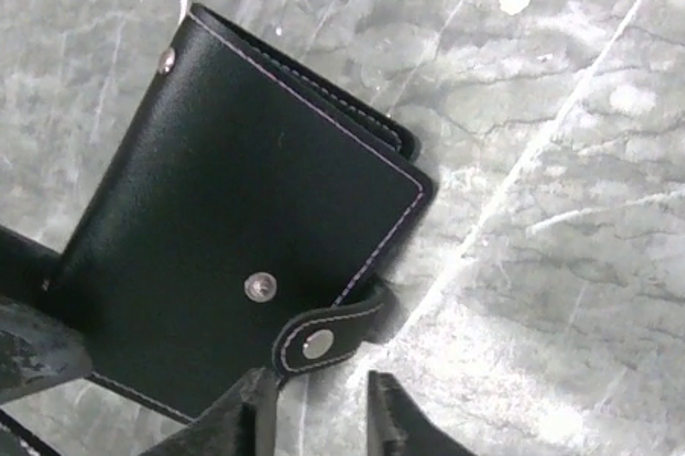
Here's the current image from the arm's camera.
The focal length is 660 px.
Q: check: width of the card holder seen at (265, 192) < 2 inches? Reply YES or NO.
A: NO
